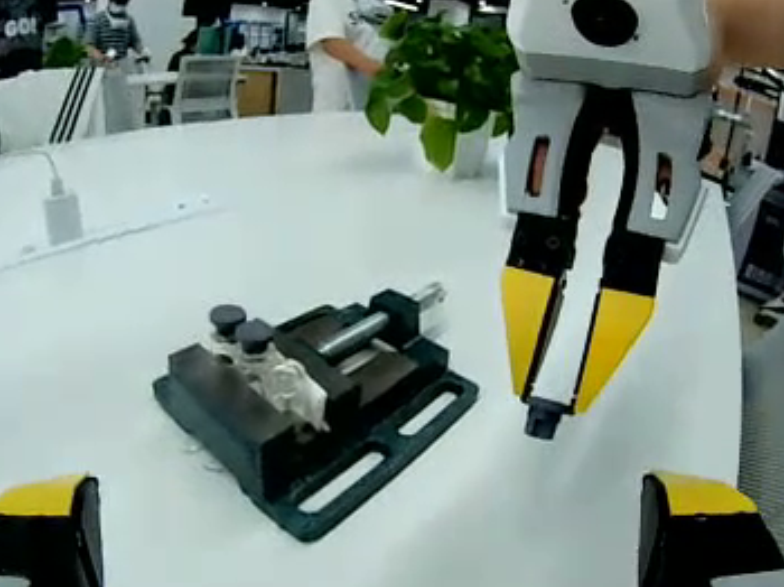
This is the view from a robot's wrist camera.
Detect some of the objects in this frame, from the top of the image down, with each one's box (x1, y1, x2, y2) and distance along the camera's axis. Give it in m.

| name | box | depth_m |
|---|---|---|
| green potted plant | [365, 11, 517, 177] | 0.707 |
| green potted plant | [43, 36, 87, 69] | 2.404 |
| gray mesh office chair | [172, 56, 242, 123] | 2.970 |
| white power adapter | [43, 175, 83, 246] | 0.407 |

